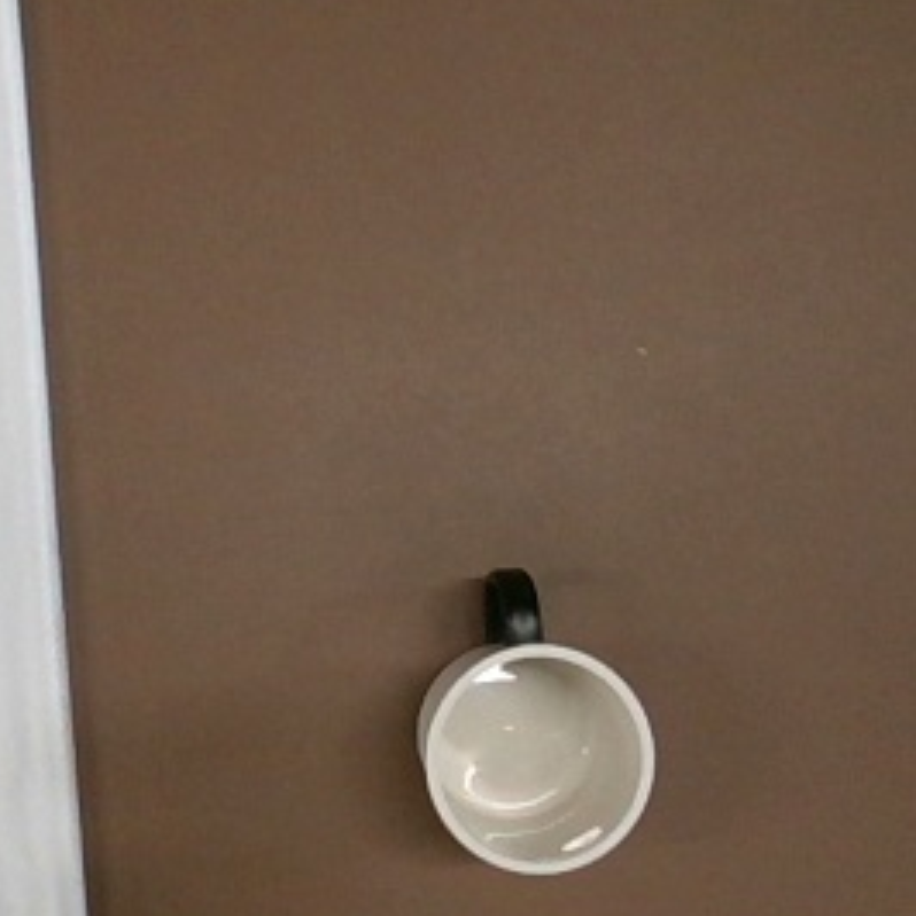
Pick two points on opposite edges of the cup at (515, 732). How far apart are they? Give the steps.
Physical size ≈ 10.8 cm
Edges: (452, 663), (614, 842)
Size in pixels = √((614 − 452)² + (842 − 663)²) = 241 px
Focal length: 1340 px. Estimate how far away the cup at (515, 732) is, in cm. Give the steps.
Distance from the camera = focal length × physical size / size in pixels = 1340 × 10.8 / 241 = 60.0 cm
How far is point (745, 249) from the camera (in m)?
0.630
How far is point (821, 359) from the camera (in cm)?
63.0
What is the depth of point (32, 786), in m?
0.645
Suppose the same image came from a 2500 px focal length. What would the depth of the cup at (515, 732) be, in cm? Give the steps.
Distance from the camera = focal length × physical size / size in pixels = 2500 × 10.8 / 241 = 112.0 cm
